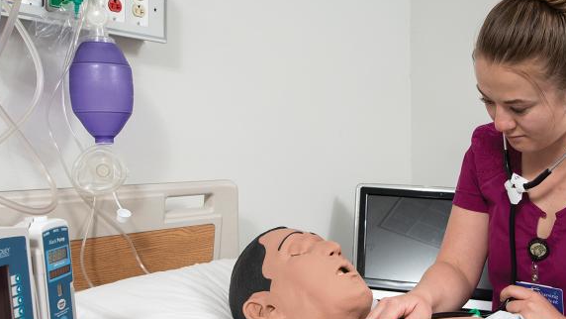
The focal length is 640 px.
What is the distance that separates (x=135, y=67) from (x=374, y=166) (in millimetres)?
1174

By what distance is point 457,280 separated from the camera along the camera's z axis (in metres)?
1.48

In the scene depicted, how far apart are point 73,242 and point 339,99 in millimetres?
1224

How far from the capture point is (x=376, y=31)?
2.59 metres

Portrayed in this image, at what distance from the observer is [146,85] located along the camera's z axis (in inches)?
70.0

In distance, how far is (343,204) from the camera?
2451 millimetres

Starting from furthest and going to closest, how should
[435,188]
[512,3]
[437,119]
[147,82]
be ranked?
[437,119] > [435,188] > [147,82] > [512,3]

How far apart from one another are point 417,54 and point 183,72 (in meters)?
1.23

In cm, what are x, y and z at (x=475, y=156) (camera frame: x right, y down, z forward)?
(47, -1, 155)

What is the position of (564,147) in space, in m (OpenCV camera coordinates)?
(0.62, -0.03, 1.38)

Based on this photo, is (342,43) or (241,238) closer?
(241,238)

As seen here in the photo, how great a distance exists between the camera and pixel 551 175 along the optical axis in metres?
1.40

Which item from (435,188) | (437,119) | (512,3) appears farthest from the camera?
(437,119)

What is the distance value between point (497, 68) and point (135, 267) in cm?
100

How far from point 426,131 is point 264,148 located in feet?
2.92

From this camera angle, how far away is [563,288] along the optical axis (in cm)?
134

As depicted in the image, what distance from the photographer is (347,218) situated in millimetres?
2482

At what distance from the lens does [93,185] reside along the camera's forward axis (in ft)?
4.93

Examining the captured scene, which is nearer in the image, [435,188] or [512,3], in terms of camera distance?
[512,3]

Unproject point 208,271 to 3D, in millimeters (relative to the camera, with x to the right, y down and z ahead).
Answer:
(-185, 279, 1581)

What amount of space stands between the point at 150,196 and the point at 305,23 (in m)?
0.95

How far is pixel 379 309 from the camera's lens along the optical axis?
128 centimetres

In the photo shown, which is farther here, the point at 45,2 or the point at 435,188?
the point at 435,188
